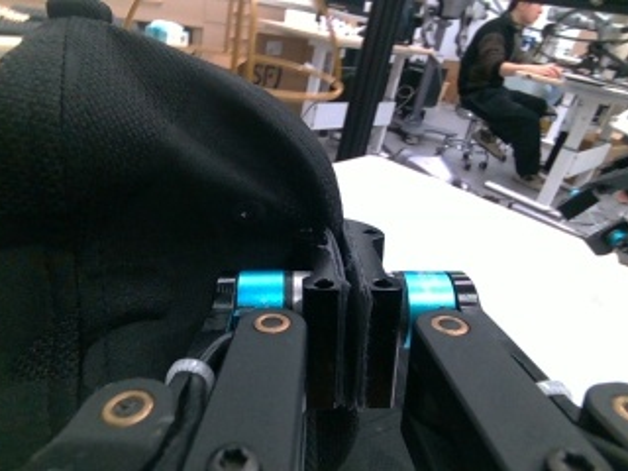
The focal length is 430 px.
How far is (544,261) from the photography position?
581 mm

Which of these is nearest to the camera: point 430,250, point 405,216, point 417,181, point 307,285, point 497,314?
point 307,285

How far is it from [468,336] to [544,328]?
1.399 feet

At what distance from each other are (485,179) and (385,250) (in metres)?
2.761

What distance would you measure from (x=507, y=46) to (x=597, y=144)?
86.8 centimetres

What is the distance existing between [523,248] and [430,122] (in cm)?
356.5

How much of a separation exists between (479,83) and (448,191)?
2582mm

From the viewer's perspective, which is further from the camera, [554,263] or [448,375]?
[554,263]

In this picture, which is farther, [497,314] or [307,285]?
[497,314]

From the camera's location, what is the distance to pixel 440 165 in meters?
3.066

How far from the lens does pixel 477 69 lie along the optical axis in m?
2.952

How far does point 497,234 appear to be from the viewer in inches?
24.79

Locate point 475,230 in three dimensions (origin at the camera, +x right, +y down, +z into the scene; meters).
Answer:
(0.233, -0.007, 0.627)

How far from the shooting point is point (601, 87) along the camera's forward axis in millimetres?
1409

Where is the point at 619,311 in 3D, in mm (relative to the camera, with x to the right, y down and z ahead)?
(350, 87, 504)

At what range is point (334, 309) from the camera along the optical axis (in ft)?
0.280

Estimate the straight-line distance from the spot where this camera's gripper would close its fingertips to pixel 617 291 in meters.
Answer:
0.577

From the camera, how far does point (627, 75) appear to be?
56.53 inches

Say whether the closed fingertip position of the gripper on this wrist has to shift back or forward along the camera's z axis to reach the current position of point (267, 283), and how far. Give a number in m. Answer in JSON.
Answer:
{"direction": "back", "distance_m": 0.025}

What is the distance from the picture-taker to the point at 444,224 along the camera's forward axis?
62.1 cm

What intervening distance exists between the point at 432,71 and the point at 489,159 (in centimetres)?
111.4

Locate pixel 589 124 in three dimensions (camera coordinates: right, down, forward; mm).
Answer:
(1530, -617, 2431)

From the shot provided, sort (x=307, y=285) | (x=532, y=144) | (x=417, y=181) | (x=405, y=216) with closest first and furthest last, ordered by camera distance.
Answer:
1. (x=307, y=285)
2. (x=405, y=216)
3. (x=417, y=181)
4. (x=532, y=144)

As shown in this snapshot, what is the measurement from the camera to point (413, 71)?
12.718 feet

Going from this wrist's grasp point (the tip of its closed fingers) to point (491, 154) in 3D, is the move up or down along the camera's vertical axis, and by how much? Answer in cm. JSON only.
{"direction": "up", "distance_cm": 63.2}

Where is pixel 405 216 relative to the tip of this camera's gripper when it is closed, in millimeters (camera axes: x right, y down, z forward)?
(125, -34, 501)

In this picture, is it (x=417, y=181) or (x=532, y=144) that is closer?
(x=417, y=181)
